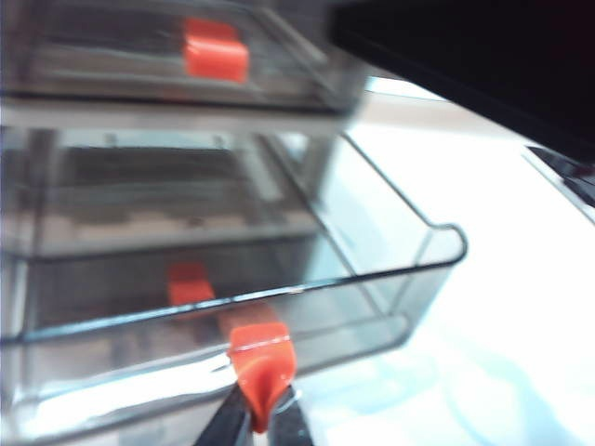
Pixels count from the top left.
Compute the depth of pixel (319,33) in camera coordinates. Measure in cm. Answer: 12.9 cm.
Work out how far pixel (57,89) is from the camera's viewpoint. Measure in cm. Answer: Pixel (57,89) sits about 12.0 cm away.
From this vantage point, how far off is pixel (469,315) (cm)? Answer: Its depth is about 24.1 cm.
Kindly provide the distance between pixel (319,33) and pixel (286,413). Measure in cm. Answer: About 10.6 cm apart.
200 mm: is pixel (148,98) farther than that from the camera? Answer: No
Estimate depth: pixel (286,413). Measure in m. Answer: Depth: 0.082 m.
